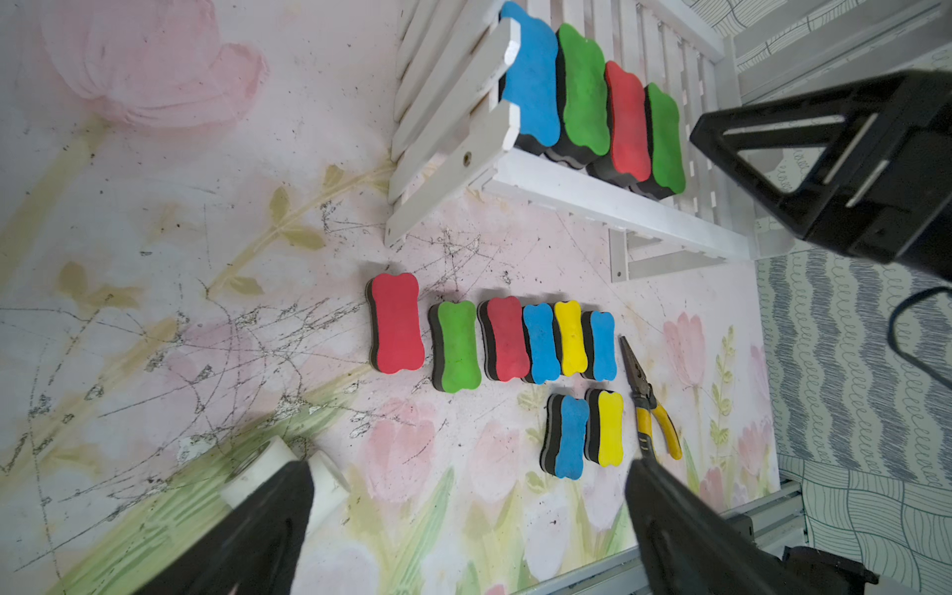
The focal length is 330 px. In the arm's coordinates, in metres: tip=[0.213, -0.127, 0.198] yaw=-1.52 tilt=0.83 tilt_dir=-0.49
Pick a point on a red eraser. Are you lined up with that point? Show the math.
Red eraser: at (398, 354)
Going straight down, the gripper lands at: (351, 410)
Error right in the picture ≈ 0.027 m
Error up in the picture ≈ 0.038 m
Picture right, in the arm's axes = (cos(yaw), sin(yaw)) = (cos(-1.52), sin(-1.52)) = (0.051, -0.999)
Picture up, in the arm's axes = (-sin(yaw), cos(yaw)) = (0.999, 0.051)
Move = error right × picture right + error up × picture up = 0.027 × (0.051, -0.999) + 0.038 × (0.999, 0.051) = (0.039, -0.025) m
Goal = tip + move = (0.213, -0.127) + (0.039, -0.025) = (0.252, -0.152) m
Distance to move = √(0.039² + (-0.025)²) = 0.046 m
Lined up (within 0.02 m)? 0.046 ≥ 0.02, so no
